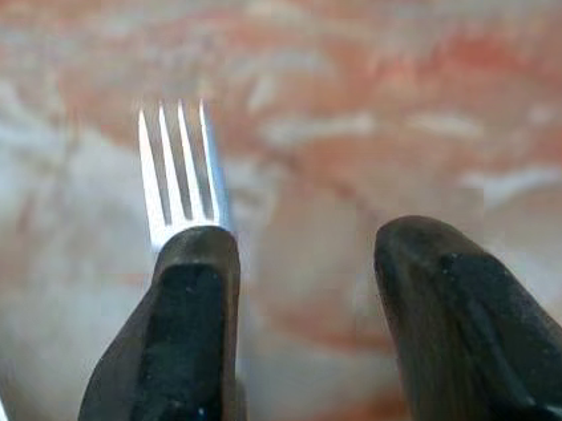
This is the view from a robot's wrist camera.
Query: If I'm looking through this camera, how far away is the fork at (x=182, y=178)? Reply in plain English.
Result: From where the picture was taken, the fork at (x=182, y=178) is about 159 millimeters away.
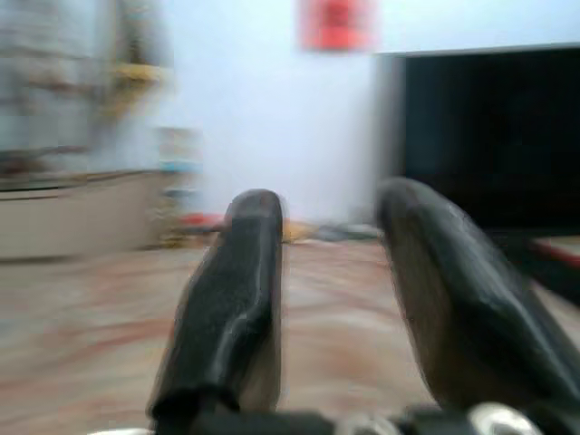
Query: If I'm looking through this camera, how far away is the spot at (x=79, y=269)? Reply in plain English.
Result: From where the picture was taken, the spot at (x=79, y=269) is about 856 millimeters away.
